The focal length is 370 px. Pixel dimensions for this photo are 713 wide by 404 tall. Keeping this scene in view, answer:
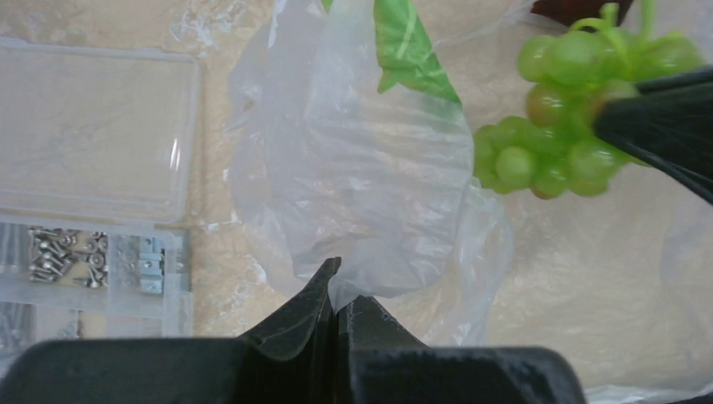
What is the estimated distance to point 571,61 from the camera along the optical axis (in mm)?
133

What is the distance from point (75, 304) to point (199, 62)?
0.778 ft

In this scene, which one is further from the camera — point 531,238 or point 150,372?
point 531,238

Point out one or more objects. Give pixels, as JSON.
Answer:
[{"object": "plastic bag", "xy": [370, 168]}]

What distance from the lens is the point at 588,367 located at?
0.305 m

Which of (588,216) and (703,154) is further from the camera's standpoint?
(588,216)

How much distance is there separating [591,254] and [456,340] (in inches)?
5.13

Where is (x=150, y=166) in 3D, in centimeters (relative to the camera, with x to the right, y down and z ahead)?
(-17.5, -3.0, 31.8)

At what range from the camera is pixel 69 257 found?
32.8cm

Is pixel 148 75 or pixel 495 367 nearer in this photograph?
pixel 495 367

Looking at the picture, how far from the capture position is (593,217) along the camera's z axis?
29.3 centimetres

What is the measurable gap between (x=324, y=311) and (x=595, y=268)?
0.286 m

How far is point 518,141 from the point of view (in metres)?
0.172

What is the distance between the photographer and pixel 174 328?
315 mm

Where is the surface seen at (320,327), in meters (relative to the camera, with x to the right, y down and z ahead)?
(-0.008, 0.028, 0.084)

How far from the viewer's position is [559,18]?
279 millimetres

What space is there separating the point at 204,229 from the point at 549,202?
0.287 metres

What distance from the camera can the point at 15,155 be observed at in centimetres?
32.7
